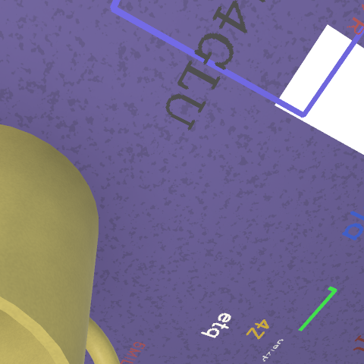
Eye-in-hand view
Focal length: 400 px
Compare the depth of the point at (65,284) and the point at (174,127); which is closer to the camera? Of the point at (65,284) and the point at (174,127), the shallower in depth is the point at (65,284).
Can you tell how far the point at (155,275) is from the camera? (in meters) From the viewpoint of this photo, the point at (155,275) is 0.191 metres away.
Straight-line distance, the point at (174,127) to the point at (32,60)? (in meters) From the point at (174,127) to the point at (32,60) it is 0.058 metres.
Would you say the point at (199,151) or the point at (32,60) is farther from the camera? Of the point at (199,151) and the point at (32,60), the more remote from the camera is the point at (199,151).
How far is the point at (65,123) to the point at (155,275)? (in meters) The actual distance between the point at (65,123) and the point at (155,275) is close to 0.083 metres.
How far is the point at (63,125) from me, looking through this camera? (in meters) The distance between the lens and the point at (63,125) is 0.153 metres.
